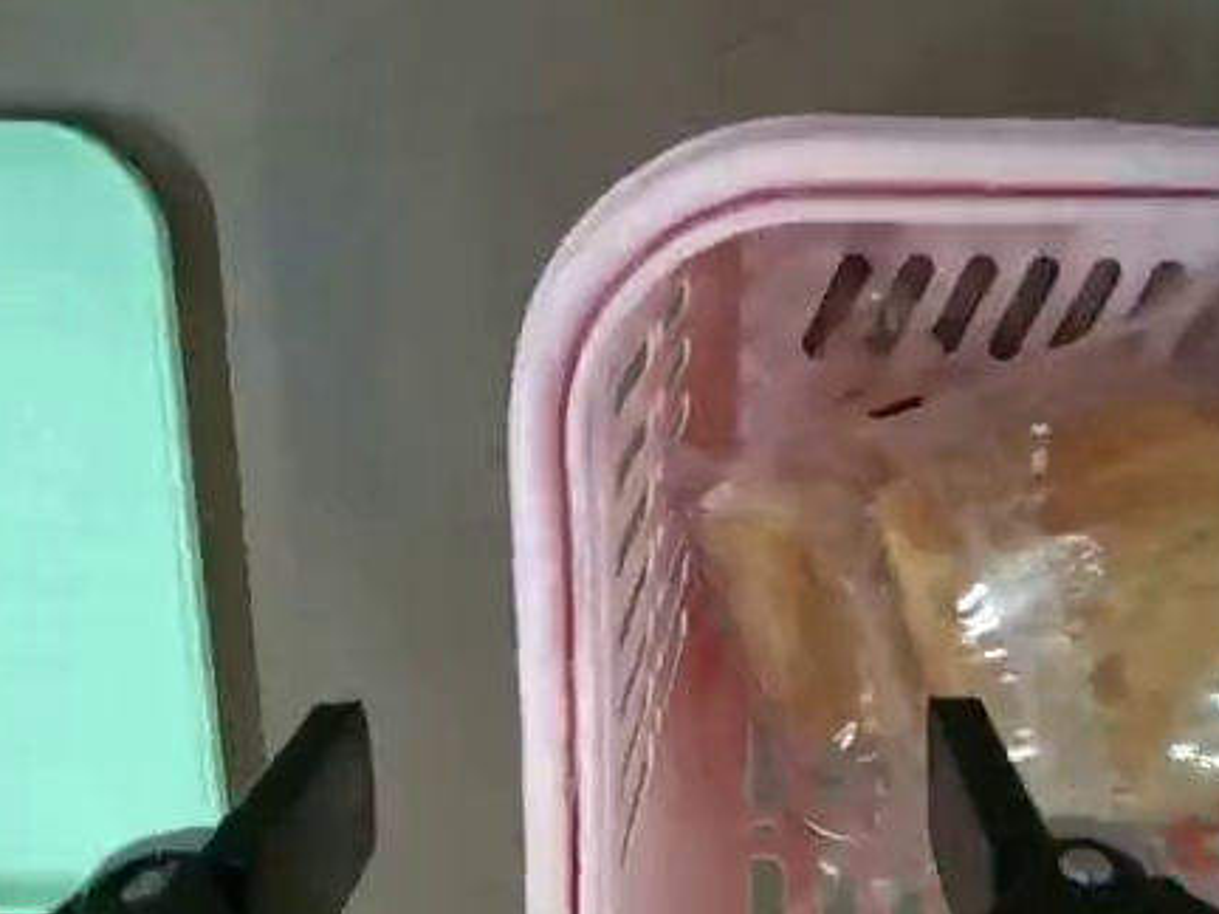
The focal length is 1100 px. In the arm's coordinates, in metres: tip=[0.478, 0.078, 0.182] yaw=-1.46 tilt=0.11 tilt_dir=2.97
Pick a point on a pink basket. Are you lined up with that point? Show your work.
Pink basket: pixel (678, 895)
Going straight down, the gripper lands at: (706, 402)
Offset right in the image ≈ -0.004 m
Offset up in the image ≈ -0.086 m
Image right, in the arm's axes = (cos(yaw), sin(yaw)) = (cos(-1.46), sin(-1.46)) = (0.111, -0.994)
Image up, in the arm's axes = (-sin(yaw), cos(yaw)) = (0.994, 0.111)
Move = offset right · image right + offset up · image up = -0.004 · (0.111, -0.994) + (-0.086) · (0.994, 0.111) = (-0.086, -0.006) m
New position = tip + move = (0.478, 0.078) + (-0.086, -0.006) = (0.392, 0.072) m
Length of the move = √((-0.086)² + (-0.006)²) = 0.086 m
Lined up (within 0.02 m)? 0.086 ≥ 0.02, so no
